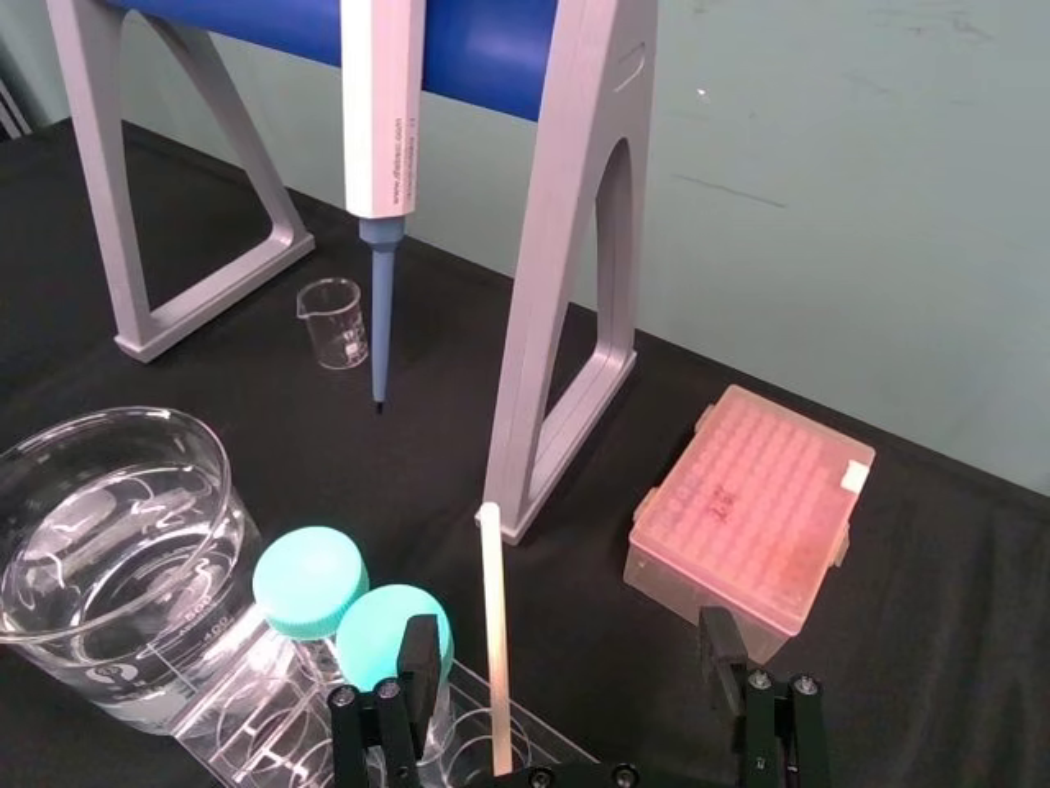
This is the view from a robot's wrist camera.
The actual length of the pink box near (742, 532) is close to 12 centimetres.
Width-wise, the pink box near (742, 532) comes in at 8 centimetres.
